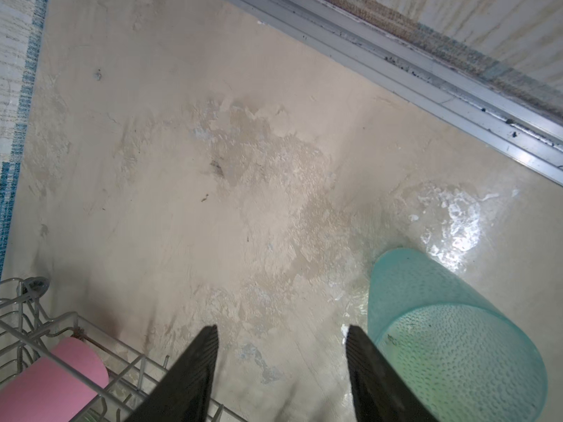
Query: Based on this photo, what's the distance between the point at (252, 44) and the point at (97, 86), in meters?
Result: My estimate is 0.208 meters.
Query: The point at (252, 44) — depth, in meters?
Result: Somewhere near 0.233 meters.
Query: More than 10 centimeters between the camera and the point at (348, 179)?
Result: yes
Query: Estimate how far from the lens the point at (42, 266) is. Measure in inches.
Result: 14.8 inches.
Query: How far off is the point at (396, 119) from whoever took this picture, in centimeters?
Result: Its depth is about 21.1 centimeters.
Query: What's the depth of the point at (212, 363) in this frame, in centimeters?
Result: Estimated at 8.9 centimeters.
